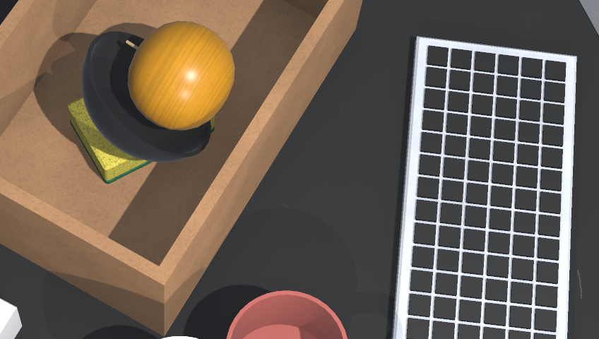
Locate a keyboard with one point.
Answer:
(487, 194)

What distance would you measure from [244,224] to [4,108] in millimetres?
202

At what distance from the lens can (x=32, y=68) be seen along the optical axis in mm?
1214

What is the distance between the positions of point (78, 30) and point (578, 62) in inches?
15.90

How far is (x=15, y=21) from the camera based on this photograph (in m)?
1.133

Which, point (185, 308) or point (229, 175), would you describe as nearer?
point (229, 175)

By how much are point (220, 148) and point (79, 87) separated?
12.2 cm

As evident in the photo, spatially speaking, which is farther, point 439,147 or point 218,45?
point 439,147

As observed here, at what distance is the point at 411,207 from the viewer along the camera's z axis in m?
1.217

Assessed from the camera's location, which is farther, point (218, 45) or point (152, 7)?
point (152, 7)

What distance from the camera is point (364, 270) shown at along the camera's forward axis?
1.209 metres

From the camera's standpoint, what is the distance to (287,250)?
1.210 meters

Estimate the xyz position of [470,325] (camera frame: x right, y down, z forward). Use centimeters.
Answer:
(12.7, 11.6, 118.0)

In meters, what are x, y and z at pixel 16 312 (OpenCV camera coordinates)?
(-0.202, 0.102, 1.135)

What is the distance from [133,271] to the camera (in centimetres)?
107.5

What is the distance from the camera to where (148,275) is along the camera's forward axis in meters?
1.068

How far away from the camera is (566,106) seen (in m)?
1.260

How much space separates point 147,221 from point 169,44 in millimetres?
150
